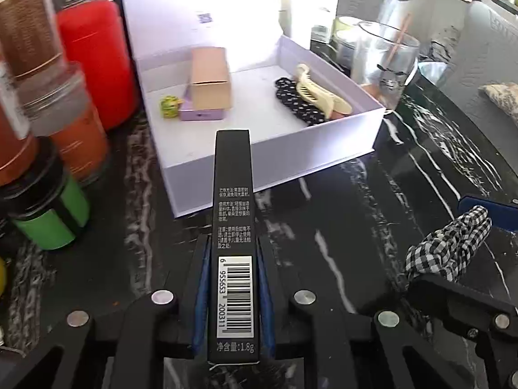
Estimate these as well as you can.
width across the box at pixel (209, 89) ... 4.2 centimeters
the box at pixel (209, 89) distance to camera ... 28.6 centimeters
